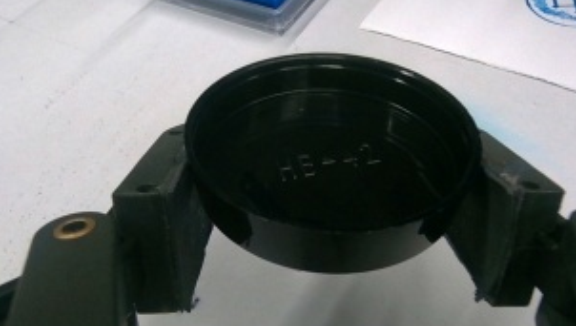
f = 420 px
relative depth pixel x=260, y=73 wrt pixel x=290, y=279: -4.7 centimeters.
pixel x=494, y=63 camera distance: 17.1 centimeters.
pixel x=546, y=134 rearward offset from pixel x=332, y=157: 6.2 centimeters.
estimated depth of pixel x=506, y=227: 6.6 centimeters.
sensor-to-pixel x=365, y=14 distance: 20.2 centimeters.
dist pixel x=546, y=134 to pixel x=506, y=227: 10.2 centimeters.
